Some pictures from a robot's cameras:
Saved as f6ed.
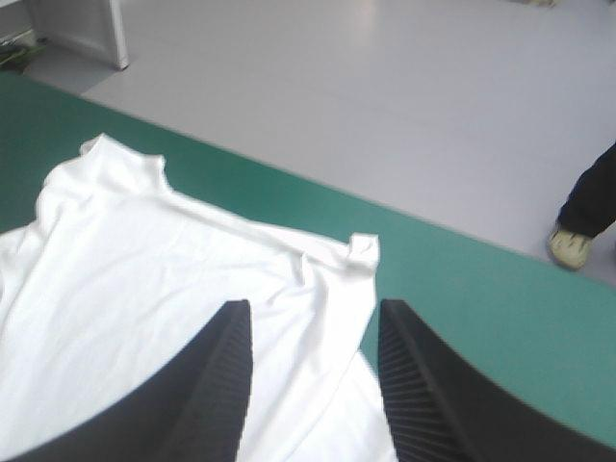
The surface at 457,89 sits 289.3 centimetres from the camera.
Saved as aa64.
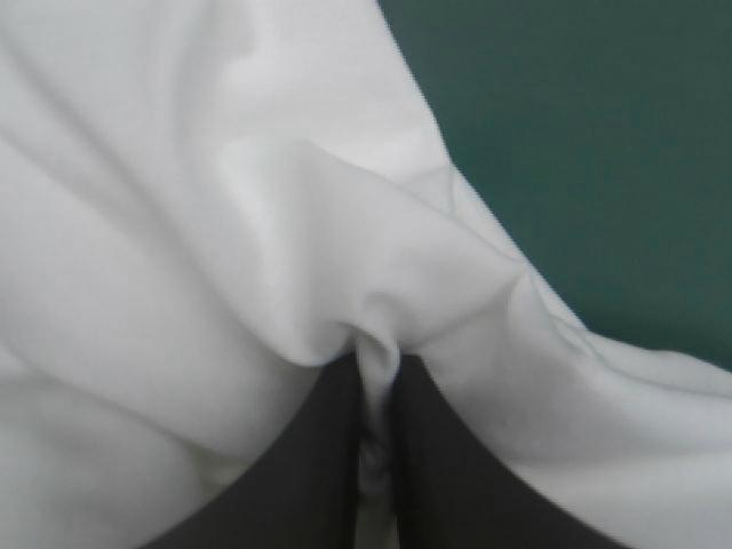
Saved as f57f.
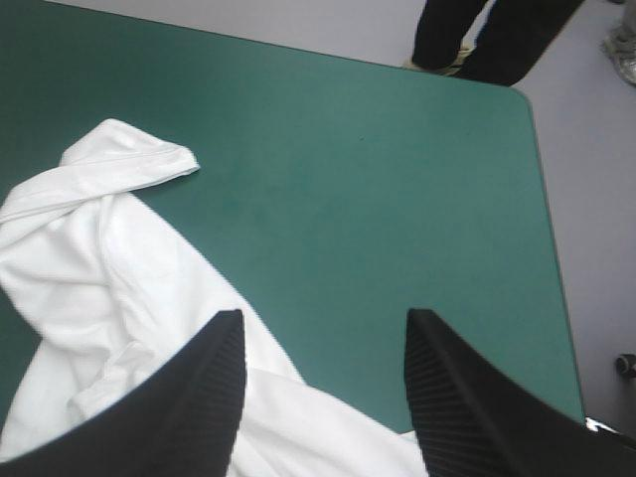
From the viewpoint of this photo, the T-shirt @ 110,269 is 47.2 centimetres away.
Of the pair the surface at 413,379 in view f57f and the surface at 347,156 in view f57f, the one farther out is the surface at 347,156 in view f57f.
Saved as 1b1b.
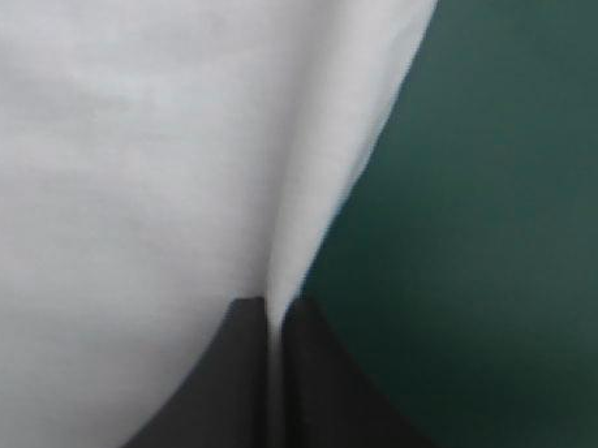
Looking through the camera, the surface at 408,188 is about 12.5 centimetres away.
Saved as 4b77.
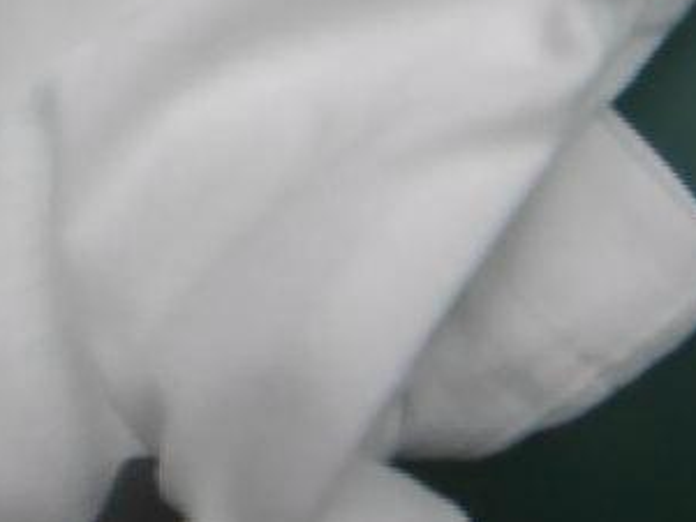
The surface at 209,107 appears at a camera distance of 12.3 centimetres.
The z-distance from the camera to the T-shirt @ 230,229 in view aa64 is 12.0 centimetres.
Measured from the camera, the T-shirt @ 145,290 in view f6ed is 62.6 centimetres away.
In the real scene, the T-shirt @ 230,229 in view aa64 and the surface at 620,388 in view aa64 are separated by 9.0 centimetres, point to point.
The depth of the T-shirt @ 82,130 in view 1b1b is 12.7 centimetres.
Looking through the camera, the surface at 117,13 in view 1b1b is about 12.6 centimetres away.
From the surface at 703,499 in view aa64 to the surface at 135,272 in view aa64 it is 13.5 centimetres.
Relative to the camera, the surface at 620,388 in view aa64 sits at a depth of 12.3 centimetres.
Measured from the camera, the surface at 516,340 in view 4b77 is 11.7 centimetres away.
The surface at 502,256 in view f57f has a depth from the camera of 54.1 centimetres.
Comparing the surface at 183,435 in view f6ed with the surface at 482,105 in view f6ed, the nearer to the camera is the surface at 183,435 in view f6ed.
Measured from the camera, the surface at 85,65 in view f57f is 61.6 centimetres away.
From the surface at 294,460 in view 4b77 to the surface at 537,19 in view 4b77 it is 4.8 centimetres.
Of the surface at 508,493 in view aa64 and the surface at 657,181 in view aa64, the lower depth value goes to the surface at 508,493 in view aa64.
